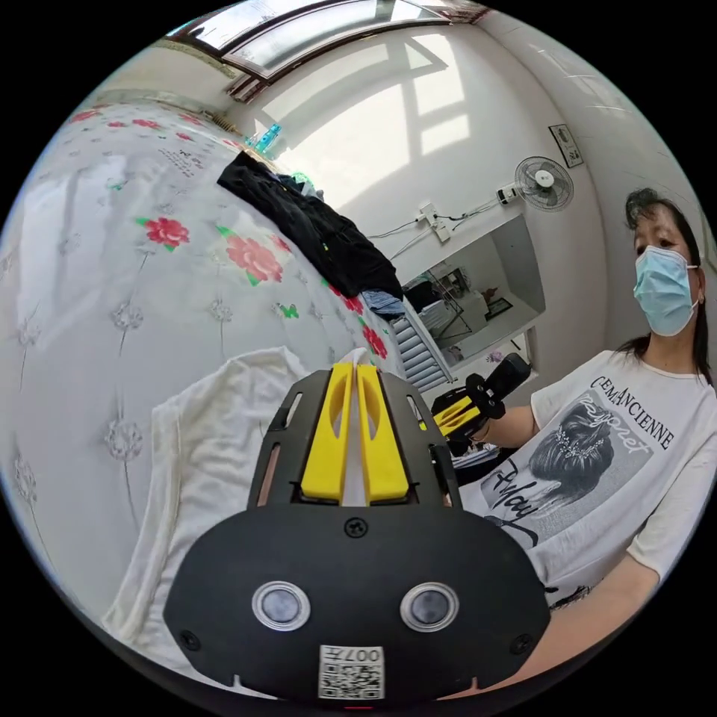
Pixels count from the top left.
The spot at 201,323 is at a depth of 0.194 metres.
Along the camera's viewing axis, the spot at 436,240 is 1.408 metres out.
Measured from the camera, the farther of the spot at 325,352 and the spot at 385,454 is the spot at 325,352.
The range from the camera to the spot at 195,408 is 0.145 metres.
The spot at 193,349 sits 0.174 metres from the camera.
Between the spot at 201,323 and the spot at 400,473, the distance is 0.247 metres.
The distance between the camera and the spot at 400,473 comes out to 0.066 metres.
